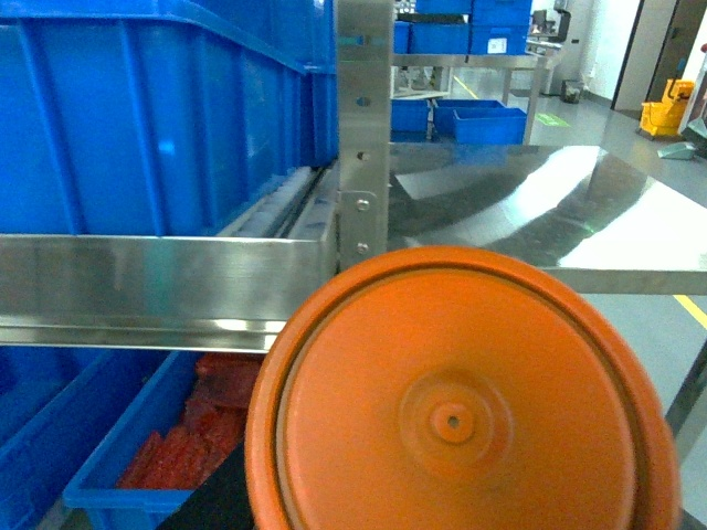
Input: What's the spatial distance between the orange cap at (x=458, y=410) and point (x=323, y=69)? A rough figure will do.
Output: 751 mm.
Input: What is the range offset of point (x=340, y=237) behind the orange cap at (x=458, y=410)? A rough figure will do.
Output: 382 mm.
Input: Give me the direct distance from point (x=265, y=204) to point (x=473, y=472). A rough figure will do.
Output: 465 mm.
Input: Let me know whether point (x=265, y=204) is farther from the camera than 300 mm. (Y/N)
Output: Y.
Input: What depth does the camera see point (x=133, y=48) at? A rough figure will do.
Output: 287 mm.
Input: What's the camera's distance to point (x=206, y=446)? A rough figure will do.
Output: 776 mm.
